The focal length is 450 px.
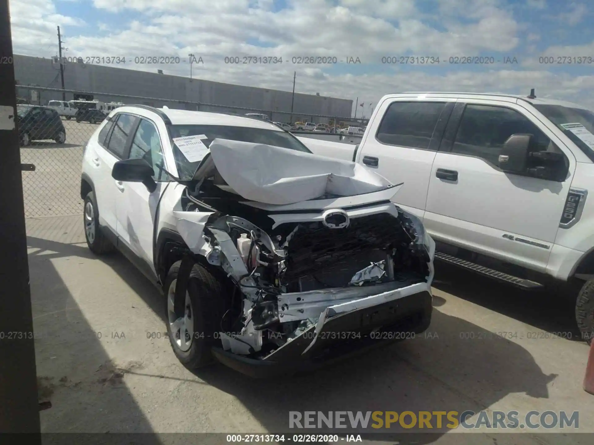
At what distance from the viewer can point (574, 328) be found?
453 centimetres

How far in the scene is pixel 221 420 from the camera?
291 cm

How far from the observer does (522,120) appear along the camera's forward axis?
4.51 metres

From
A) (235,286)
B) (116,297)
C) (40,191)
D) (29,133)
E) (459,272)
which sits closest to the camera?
(235,286)

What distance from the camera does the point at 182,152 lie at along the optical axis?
391 cm

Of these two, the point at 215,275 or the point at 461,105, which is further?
the point at 461,105

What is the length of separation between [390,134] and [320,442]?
13.3ft

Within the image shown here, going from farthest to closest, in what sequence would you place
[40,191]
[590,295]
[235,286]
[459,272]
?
[40,191] → [459,272] → [590,295] → [235,286]

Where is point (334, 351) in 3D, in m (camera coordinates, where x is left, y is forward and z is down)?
(-0.24, 2.91, 0.84)

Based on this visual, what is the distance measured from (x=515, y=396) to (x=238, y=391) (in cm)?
206

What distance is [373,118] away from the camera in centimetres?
602

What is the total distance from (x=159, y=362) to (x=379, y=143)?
12.5 feet

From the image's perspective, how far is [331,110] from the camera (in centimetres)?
4525

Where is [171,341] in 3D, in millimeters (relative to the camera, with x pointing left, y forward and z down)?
(993, 3531, 946)

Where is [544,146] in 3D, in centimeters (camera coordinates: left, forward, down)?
(-240, 432, -74)

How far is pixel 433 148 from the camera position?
204 inches

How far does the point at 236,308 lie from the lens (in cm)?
302

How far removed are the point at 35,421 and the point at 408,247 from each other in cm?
262

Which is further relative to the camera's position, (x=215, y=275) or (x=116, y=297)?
(x=116, y=297)

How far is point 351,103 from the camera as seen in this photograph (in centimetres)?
4328

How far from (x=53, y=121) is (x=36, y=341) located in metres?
15.1

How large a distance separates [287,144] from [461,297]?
2.65m
